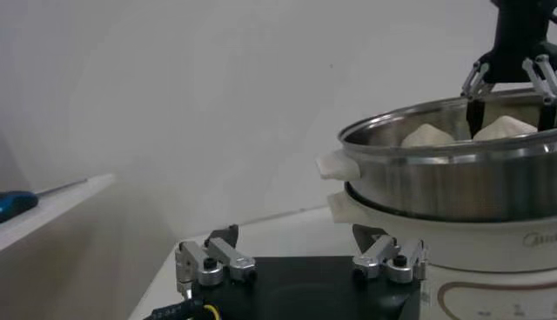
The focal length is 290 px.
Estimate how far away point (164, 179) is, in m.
0.700
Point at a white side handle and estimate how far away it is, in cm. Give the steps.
Position in the image: (339, 168)
Edge pixels: (320, 173), (355, 162)
Apparent size = sqrt((355 - 320)^2 + (173 - 162)^2) = 37 px
Real size: about 4.3 cm
Distance = focal length * real size / apparent size = 290 * 4.3 / 37 = 33.7 cm
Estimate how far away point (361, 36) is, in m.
0.629
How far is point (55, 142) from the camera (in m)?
0.674
